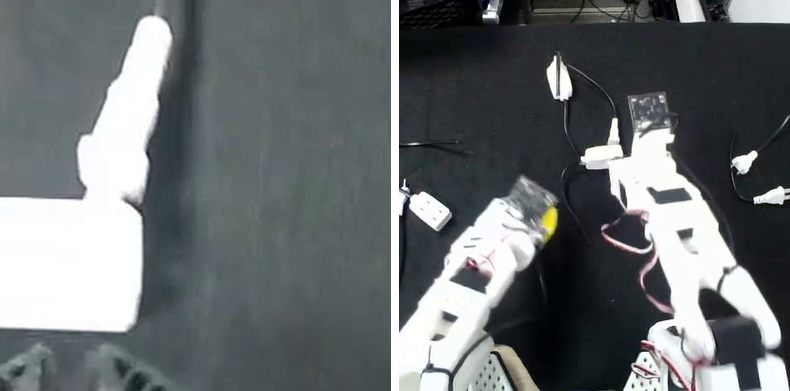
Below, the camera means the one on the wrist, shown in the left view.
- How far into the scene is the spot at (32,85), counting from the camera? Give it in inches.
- It's about 7.5 inches away.
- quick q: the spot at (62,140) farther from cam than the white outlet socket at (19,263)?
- yes
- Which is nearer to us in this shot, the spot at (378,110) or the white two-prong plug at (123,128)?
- That's the white two-prong plug at (123,128).
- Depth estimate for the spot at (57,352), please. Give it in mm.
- Close to 165 millimetres.
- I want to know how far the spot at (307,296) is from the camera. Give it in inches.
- It's roughly 7.0 inches from the lens.
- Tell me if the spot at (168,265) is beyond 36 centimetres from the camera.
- no
